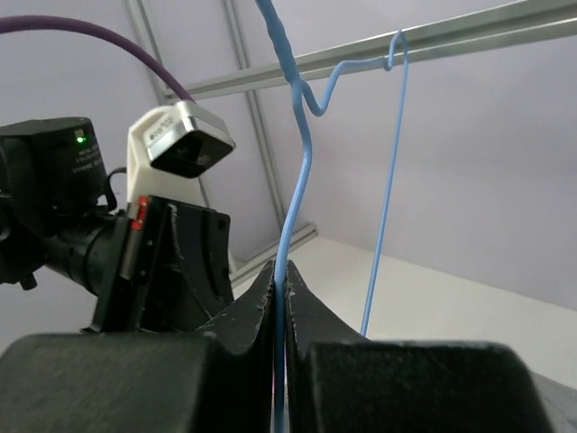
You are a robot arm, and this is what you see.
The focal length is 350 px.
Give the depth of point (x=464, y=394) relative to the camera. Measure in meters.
It's roughly 0.031 m from the lens.

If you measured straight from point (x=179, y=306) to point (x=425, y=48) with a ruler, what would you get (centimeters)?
That's roughly 29.3 cm.

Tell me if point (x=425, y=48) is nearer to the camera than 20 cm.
No.

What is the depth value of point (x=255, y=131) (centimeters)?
It's roughly 103.9 cm from the lens.

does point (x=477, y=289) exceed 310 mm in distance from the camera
Yes.

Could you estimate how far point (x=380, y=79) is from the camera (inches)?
Its depth is about 27.8 in.

